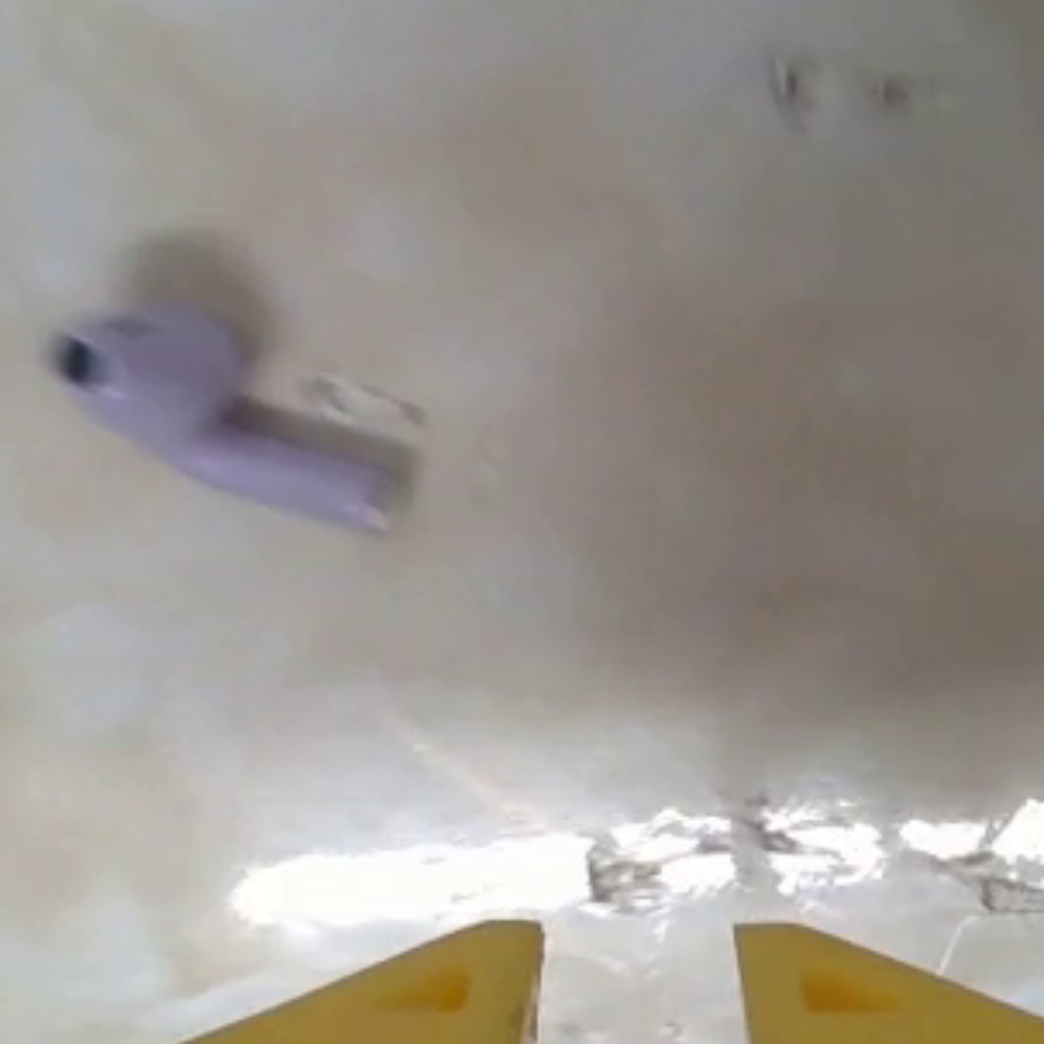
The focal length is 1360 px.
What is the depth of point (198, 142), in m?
0.126
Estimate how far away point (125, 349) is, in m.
0.118
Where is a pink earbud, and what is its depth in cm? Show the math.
Pixel: (156, 377)
Edges: (79, 322), (388, 510)
Size in pixels = √((388 − 79)² + (510 − 322)²) = 362 px
Real size ≈ 3.2 cm
Depth = focal length × real size / size in pixels = 1360 × 3.2 / 362 = 12.0 cm
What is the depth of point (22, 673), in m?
0.141
